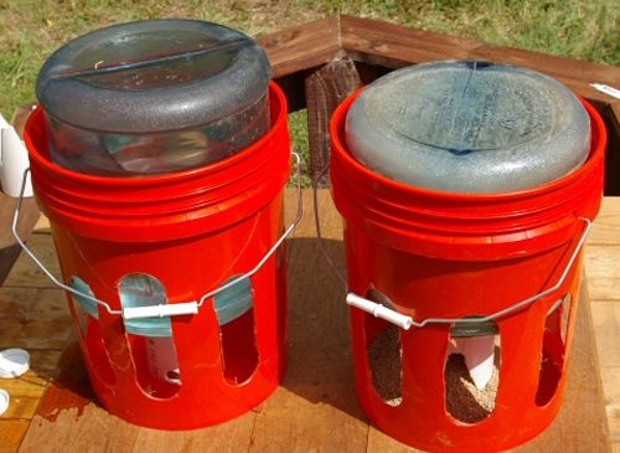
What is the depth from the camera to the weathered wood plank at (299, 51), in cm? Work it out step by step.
Opposite edges: (258, 42), (340, 19)
True span across the view ≈ 18.8 cm
Apparent span = √((340 − 258)² + (42 − 19)²) = 85 px
Focal length ≈ 950 px
Distance from the camera = focal length × true span / apparent span = 950 × 18.8 / 85 = 210.1 cm
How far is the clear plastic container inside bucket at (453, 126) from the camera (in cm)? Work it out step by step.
Opposite edges: (344, 126), (591, 126)
True span across the view ≈ 29.6 cm
Apparent span = 591 − 344 = 247 px
Distance from the camera = focal length × true span / apparent span = 950 × 29.6 / 247 = 113.8 cm
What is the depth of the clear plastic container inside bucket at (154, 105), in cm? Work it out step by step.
Opposite edges: (38, 102), (271, 77)
True span across the view ≈ 28.9 cm
Apparent span = √((271 − 38)² + (102 − 77)²) = 234 px
Distance from the camera = focal length × true span / apparent span = 950 × 28.9 / 234 = 117.3 cm
